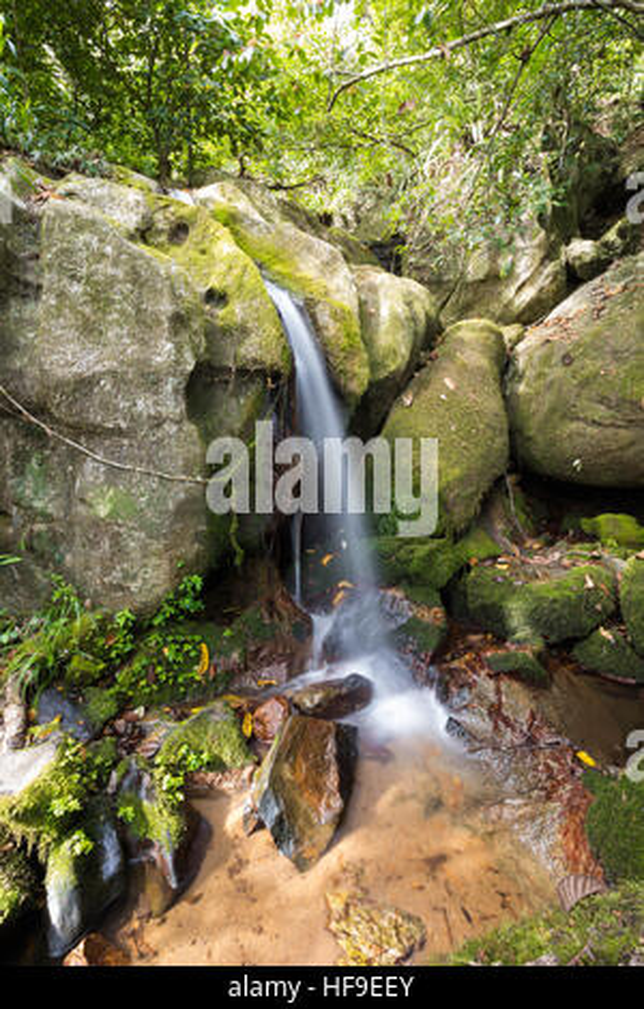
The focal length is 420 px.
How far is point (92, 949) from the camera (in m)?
2.109
